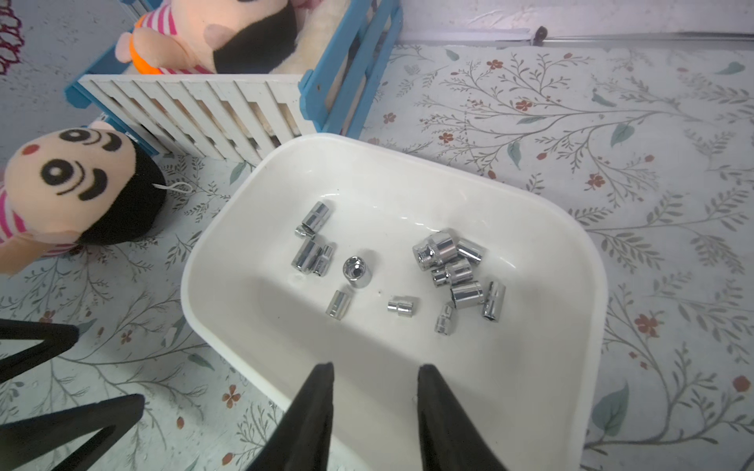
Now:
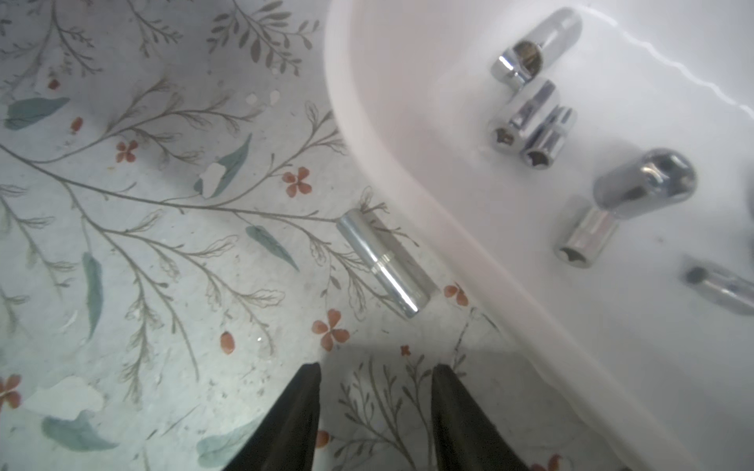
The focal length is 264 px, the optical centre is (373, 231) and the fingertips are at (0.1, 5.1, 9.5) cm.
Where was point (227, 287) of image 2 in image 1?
[179, 392]
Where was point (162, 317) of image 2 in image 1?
[146, 421]
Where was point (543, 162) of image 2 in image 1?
[320, 275]
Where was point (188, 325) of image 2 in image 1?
[160, 421]
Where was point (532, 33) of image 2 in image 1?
[305, 218]
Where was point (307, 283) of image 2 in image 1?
[219, 375]
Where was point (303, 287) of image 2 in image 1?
[216, 378]
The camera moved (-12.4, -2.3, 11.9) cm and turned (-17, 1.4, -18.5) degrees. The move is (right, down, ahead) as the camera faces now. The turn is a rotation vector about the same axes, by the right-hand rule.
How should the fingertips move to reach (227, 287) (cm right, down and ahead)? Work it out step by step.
Same point in image 1: (179, 392)
Lens distortion: small
Without the rotation = (179, 392) rotated by (17, -1.4, 18.5) degrees = (161, 239)
Parallax in x = 161 - 227 = -66 px
Pixels from centre = 161 - 373 = -212 px
Depth = (focal length × move right - pixels from centre × move ahead) / parallax = (264 × (-12.4) - (-212) × 11.9) / (-66) = (-3273.6 - (-2522.8)) / (-66) = -750.8 / (-66) = 11.4 cm
Right of the camera = (x - centre x) × depth / focal length = (227 - 373) × 11.4 / 264 = -6.3 cm
Down from the camera = (y - centre y) × depth / focal length = (287 - 231) × 11.4 / 264 = 2.4 cm
Offset = (right, down, depth) - fingertips = (-6.3, 2.4, 11.4) - (0.1, 5.1, 9.5) = (-6.4, -2.7, 1.9) cm
Is that point where the fingertips would close? no
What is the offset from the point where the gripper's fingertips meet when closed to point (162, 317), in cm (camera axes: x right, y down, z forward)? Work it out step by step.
Same point in image 1: (146, 421)
Lens distortion: small, but non-square pixels can throw off triangulation
Depth by eye ≈ 11.4 cm
Right of the camera ≈ -9.1 cm
Down from the camera ≈ 3.5 cm
Offset = (right, down, depth) - fingertips = (-9.1, 3.5, 11.4) - (0.1, 5.1, 9.5) = (-9.2, -1.6, 1.9) cm
Is that point where the fingertips would close? no
